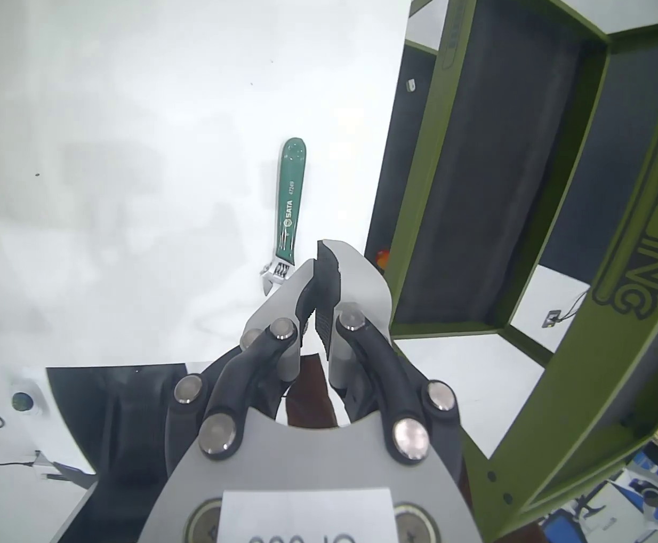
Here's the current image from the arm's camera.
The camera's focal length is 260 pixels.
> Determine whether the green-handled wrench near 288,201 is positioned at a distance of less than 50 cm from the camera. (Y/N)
Y.
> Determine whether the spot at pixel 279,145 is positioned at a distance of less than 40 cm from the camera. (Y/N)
Y.
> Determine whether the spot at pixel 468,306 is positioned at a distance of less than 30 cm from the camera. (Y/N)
N.
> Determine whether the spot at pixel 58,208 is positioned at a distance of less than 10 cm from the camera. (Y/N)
N.
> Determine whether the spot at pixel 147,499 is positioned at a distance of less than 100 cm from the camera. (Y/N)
Y.
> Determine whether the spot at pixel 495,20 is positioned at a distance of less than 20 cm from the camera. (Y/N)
N.
